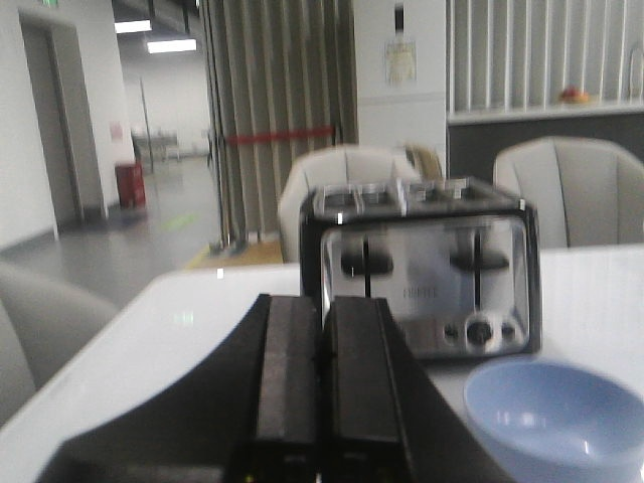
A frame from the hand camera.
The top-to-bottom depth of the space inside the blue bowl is 5.3 centimetres.
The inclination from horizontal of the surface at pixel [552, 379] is 64°.
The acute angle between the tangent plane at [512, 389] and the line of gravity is 24°.
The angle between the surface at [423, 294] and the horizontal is 89°.
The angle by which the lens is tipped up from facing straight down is 75°.
